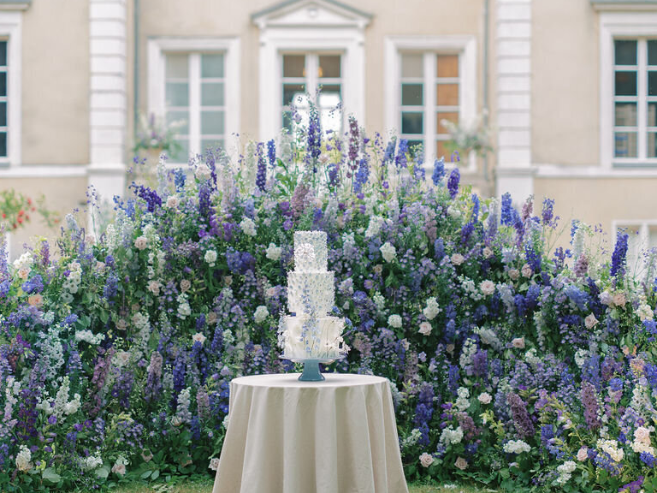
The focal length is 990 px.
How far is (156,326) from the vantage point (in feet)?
19.8

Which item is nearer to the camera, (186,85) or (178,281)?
(178,281)

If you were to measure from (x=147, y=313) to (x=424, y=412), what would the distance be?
1.78m

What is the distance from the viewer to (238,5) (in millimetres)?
12785

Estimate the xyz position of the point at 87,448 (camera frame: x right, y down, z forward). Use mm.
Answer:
(-1366, 1147, 5584)

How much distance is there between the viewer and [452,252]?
6011mm

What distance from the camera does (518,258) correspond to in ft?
19.6

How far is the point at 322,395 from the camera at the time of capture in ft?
14.4

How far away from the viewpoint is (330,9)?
12.7 m

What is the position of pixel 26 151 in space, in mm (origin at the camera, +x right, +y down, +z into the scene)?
(-3764, -1190, 12238)

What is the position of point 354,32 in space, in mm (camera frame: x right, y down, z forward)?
(338, -2767, 12746)

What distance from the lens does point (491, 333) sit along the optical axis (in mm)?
5874

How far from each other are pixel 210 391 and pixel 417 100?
7787 millimetres

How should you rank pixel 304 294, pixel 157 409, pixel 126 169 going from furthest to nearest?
pixel 126 169, pixel 157 409, pixel 304 294

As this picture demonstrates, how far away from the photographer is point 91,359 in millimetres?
5843

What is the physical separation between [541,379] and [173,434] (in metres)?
2.18

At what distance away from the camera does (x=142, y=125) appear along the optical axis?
12275 millimetres

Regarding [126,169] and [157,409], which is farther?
[126,169]

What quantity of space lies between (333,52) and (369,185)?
6.73 m

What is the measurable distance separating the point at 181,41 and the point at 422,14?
10.3ft

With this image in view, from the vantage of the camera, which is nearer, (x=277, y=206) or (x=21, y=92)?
(x=277, y=206)

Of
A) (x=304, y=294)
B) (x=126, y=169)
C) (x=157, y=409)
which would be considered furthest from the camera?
(x=126, y=169)

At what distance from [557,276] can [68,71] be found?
325 inches
